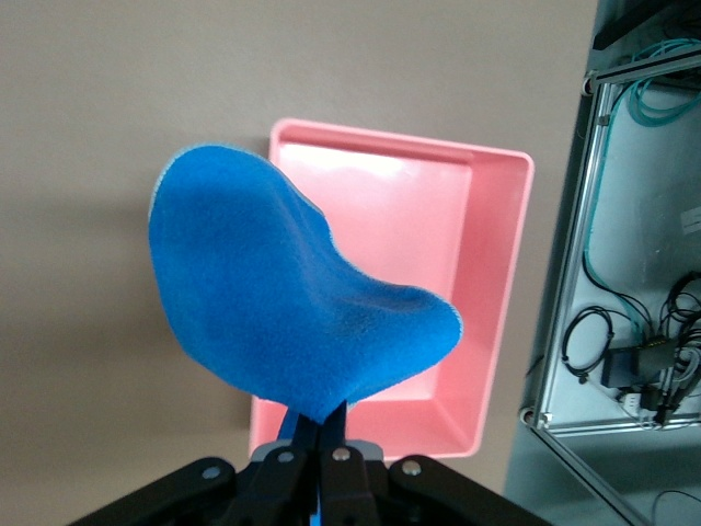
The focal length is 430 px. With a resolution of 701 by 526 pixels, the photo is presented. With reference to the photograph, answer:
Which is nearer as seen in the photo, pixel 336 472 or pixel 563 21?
pixel 336 472

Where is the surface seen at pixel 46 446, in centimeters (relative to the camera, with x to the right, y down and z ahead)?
(-33.1, 19.6, 45.4)

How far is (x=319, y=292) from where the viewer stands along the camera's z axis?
163mm

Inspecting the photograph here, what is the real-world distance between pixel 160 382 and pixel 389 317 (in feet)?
1.302

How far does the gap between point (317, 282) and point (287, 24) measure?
0.349 metres

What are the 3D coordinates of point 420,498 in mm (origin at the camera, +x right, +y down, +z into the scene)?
(16, 55, 100)

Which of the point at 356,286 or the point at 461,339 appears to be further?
the point at 461,339

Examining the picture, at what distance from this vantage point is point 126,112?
39.9 cm

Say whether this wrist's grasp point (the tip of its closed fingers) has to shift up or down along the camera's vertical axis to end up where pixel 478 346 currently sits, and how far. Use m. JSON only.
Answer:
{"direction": "down", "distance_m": 0.031}

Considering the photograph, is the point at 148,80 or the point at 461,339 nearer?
the point at 148,80

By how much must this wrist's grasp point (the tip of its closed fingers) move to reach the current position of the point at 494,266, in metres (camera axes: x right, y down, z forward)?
(0.160, -0.058, 0.283)

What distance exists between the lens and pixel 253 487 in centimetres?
9.9

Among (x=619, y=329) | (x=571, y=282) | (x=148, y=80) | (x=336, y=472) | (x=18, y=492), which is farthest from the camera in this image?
(x=619, y=329)

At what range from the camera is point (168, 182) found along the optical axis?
6.29 inches

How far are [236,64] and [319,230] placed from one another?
0.976 feet

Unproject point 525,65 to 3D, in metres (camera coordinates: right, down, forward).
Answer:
(0.195, -0.226, 0.476)

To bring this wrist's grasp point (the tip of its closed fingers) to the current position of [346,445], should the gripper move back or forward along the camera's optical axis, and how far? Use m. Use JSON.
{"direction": "back", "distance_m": 0.041}

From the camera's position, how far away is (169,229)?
0.155 metres

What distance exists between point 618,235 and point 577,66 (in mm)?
1075

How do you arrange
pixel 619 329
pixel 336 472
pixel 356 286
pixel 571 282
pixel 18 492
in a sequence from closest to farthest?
1. pixel 336 472
2. pixel 356 286
3. pixel 18 492
4. pixel 571 282
5. pixel 619 329

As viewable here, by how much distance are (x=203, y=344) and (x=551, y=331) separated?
1.471 meters

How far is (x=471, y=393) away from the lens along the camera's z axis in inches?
18.59

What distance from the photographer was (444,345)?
0.163 meters

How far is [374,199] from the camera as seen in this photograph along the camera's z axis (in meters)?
0.472

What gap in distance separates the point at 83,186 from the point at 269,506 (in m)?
0.417

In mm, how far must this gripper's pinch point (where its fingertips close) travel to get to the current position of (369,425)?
345

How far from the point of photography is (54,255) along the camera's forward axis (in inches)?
16.24
